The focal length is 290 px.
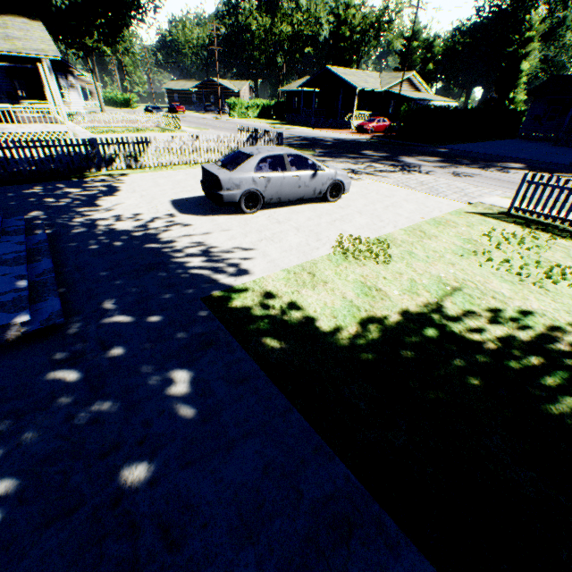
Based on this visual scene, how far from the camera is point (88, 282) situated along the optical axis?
5039 mm

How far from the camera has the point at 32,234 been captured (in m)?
6.23

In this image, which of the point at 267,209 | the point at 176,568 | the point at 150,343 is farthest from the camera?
the point at 267,209

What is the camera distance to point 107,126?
29.3 m

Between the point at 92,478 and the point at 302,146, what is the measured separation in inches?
910

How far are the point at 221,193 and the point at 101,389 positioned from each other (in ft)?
19.0

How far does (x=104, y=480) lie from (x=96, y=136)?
2730 centimetres

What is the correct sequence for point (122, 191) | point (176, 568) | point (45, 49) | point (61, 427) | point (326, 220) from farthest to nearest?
point (45, 49) → point (122, 191) → point (326, 220) → point (61, 427) → point (176, 568)

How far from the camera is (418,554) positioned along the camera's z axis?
7.02 ft

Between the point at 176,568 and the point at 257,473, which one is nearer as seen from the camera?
the point at 176,568

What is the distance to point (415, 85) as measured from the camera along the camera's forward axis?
39812 millimetres

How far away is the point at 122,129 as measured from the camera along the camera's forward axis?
90.7 ft

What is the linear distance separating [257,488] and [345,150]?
21.9m

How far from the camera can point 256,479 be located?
253cm

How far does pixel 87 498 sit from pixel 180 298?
2.86m

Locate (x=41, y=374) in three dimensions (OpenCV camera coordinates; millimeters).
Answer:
(-2880, 1048, 3369)

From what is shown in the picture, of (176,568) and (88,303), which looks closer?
(176,568)

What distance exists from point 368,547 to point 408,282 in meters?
4.23

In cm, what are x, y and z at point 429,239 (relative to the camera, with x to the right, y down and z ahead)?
(364, -117, 726)

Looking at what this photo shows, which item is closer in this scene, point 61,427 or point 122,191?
point 61,427

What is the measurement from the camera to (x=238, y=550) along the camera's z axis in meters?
2.12

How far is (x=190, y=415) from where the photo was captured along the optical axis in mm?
3014

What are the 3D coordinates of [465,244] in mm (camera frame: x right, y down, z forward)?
(4452, -1033, 7105)
